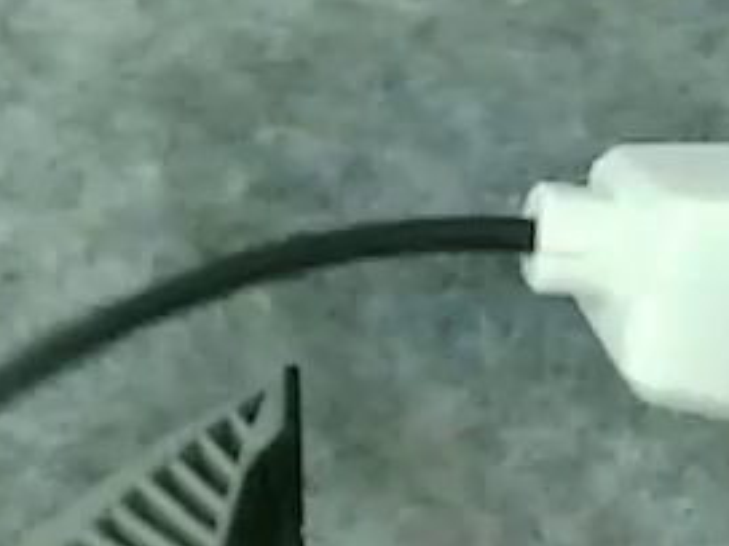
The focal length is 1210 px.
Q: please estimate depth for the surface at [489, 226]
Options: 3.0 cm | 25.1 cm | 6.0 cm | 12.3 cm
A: 12.3 cm
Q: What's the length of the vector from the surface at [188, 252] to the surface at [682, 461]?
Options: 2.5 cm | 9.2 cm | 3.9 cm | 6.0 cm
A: 6.0 cm
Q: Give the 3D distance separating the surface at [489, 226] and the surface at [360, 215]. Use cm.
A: 1.3 cm
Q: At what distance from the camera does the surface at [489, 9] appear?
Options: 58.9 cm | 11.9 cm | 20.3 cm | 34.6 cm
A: 11.9 cm
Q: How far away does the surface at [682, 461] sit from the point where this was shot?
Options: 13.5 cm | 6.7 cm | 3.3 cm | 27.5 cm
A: 13.5 cm
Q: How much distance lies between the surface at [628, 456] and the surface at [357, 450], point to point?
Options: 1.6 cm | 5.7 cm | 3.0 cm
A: 3.0 cm
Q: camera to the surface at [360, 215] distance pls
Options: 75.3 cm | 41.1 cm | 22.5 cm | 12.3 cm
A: 12.3 cm
